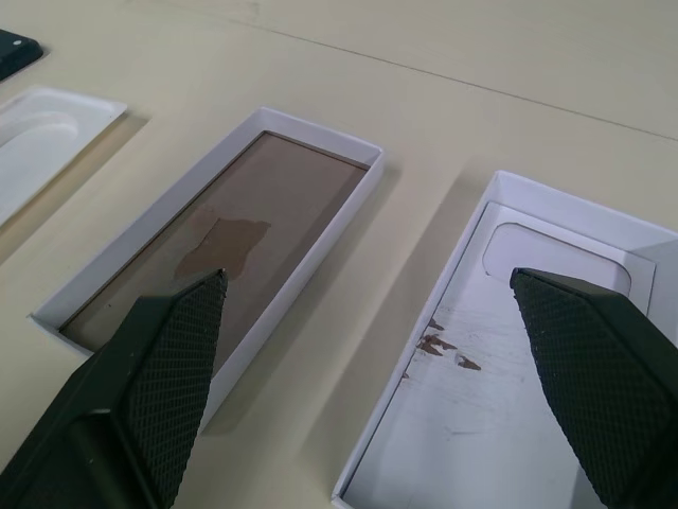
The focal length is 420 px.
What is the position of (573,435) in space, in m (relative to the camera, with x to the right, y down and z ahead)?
(0.046, 0.034, 0.078)

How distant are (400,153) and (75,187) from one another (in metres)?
0.197

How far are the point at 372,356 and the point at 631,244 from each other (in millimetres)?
140

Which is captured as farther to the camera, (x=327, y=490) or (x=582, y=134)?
(x=582, y=134)

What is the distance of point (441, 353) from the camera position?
18.2 cm

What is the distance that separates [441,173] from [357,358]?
0.399 feet

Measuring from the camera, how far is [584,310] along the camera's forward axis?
0.075 metres

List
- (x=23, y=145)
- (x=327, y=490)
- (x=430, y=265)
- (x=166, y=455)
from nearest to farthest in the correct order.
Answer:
(x=166, y=455) → (x=327, y=490) → (x=430, y=265) → (x=23, y=145)

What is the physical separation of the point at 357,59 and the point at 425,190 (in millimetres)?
141

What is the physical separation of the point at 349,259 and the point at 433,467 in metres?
0.100

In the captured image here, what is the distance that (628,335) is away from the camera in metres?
0.067

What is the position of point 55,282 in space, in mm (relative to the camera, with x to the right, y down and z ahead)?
(-143, 14, 212)

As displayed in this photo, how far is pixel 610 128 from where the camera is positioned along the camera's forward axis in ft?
0.858

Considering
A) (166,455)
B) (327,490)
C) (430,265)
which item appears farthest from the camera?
(430,265)

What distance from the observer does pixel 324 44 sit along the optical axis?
0.330 metres

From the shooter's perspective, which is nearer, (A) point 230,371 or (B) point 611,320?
(B) point 611,320

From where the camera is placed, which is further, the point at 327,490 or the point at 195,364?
the point at 327,490

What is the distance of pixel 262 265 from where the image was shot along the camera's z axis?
21.1 centimetres

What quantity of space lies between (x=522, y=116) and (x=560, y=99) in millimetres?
35

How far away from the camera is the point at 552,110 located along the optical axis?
10.74 inches

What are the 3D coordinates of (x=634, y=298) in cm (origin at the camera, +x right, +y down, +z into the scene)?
(13.9, 2.0, 19.0)

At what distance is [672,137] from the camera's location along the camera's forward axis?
0.255 m

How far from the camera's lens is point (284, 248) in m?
0.216
